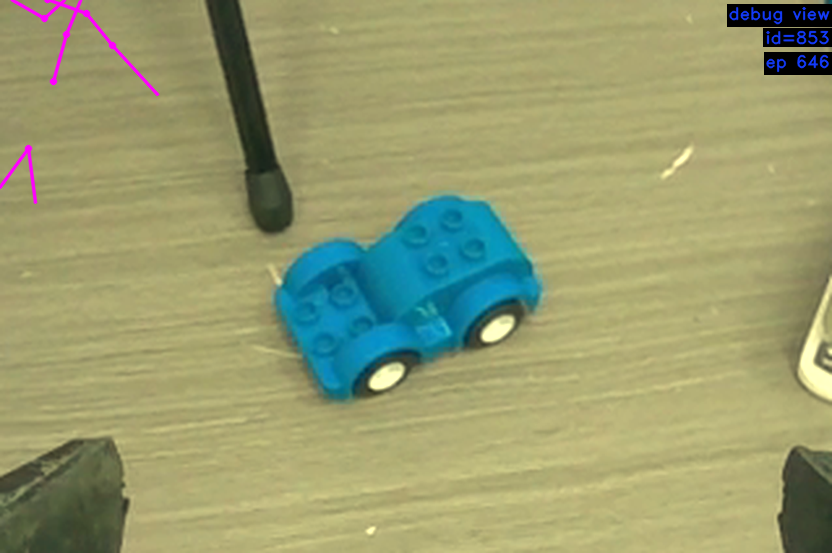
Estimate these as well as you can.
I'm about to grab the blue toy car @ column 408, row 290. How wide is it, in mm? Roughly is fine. Somewhere near 50 mm.
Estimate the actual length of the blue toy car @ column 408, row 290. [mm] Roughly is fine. My estimate is 94 mm.
